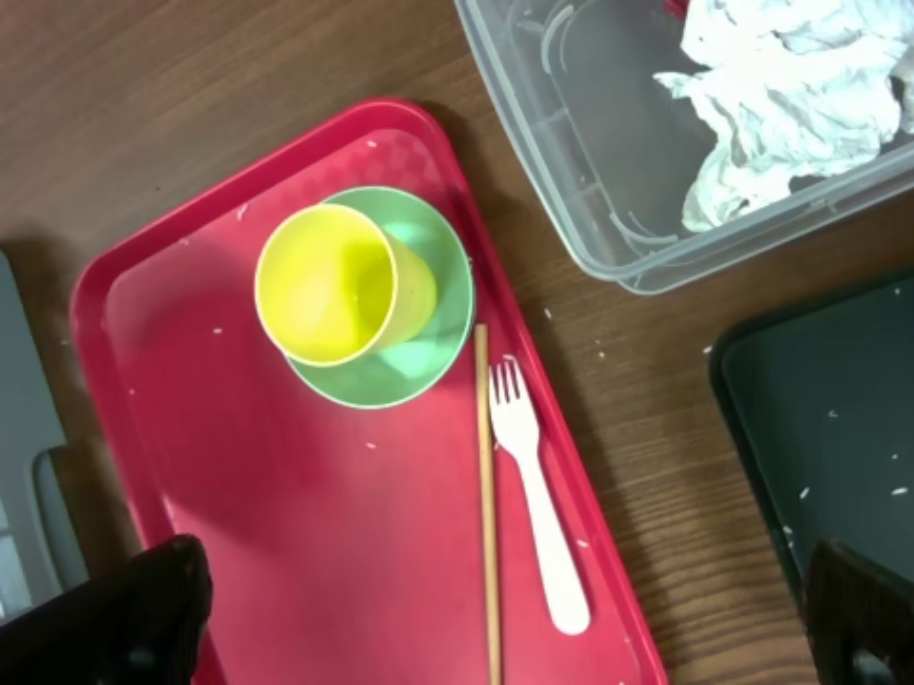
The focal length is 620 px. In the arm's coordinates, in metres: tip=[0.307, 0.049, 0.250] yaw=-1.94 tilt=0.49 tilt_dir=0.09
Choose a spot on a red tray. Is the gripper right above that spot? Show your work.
Red tray: at (334, 522)
Spot straight below the gripper: (613, 407)
Offset right in the image ~ -0.175 m
Offset up in the image ~ -0.080 m
Image right, in the arm's axes = (cos(yaw), sin(yaw)) = (cos(-1.94), sin(-1.94)) = (-0.361, -0.933)
Image up, in the arm's axes = (-sin(yaw), cos(yaw)) = (0.933, -0.361)
Move = offset right * image right + offset up * image up = -0.175 * (-0.361, -0.933) + (-0.080) * (0.933, -0.361) = (-0.011, 0.192) m
Goal = tip + move = (0.307, 0.049) + (-0.011, 0.192) = (0.296, 0.241) m
Length of the move = sqrt((-0.011)**2 + 0.192**2) = 0.192 m
Lined up (within 0.02 m)? 0.192 >= 0.02, so no
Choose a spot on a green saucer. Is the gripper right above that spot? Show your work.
Green saucer: at (377, 381)
Spot straight below the gripper: (613, 407)
Offset right in the image ~ -0.125 m
Offset up in the image ~ 0.014 m
Image right, in the arm's axes = (cos(yaw), sin(yaw)) = (cos(-1.94), sin(-1.94)) = (-0.361, -0.933)
Image up, in the arm's axes = (-sin(yaw), cos(yaw)) = (0.933, -0.361)
Move = offset right * image right + offset up * image up = -0.125 * (-0.361, -0.933) + 0.014 * (0.933, -0.361) = (0.058, 0.112) m
Goal = tip + move = (0.307, 0.049) + (0.058, 0.112) = (0.365, 0.161) m
Length of the move = sqrt(0.058**2 + 0.112**2) = 0.126 m
Lined up (within 0.02 m)? 0.126 >= 0.02, so no
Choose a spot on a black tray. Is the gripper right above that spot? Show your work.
Black tray: at (829, 370)
Spot straight below the gripper: (613, 407)
Offset right in the image ~ 0.112 m
Offset up in the image ~ 0.022 m
Image right, in the arm's axes = (cos(yaw), sin(yaw)) = (cos(-1.94), sin(-1.94)) = (-0.361, -0.933)
Image up, in the arm's axes = (-sin(yaw), cos(yaw)) = (0.933, -0.361)
Move = offset right * image right + offset up * image up = 0.112 * (-0.361, -0.933) + 0.022 * (0.933, -0.361) = (-0.020, -0.112) m
Goal = tip + move = (0.307, 0.049) + (-0.020, -0.112) = (0.287, -0.063) m
Length of the move = sqrt((-0.020)**2 + (-0.112)**2) = 0.114 m
Lined up (within 0.02 m)? 0.114 >= 0.02, so no
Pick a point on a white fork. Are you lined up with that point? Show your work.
White fork: at (516, 429)
Spot straight below the gripper: (613, 407)
Offset right in the image ~ -0.054 m
Offset up in the image ~ -0.013 m
Image right, in the arm's axes = (cos(yaw), sin(yaw)) = (cos(-1.94), sin(-1.94)) = (-0.361, -0.933)
Image up, in the arm's axes = (-sin(yaw), cos(yaw)) = (0.933, -0.361)
Move = offset right * image right + offset up * image up = -0.054 * (-0.361, -0.933) + (-0.013) * (0.933, -0.361) = (0.007, 0.055) m
Goal = tip + move = (0.307, 0.049) + (0.007, 0.055) = (0.314, 0.104) m
Length of the move = sqrt(0.007**2 + 0.055**2) = 0.055 m
Lined up (within 0.02 m)? 0.055 >= 0.02, so no
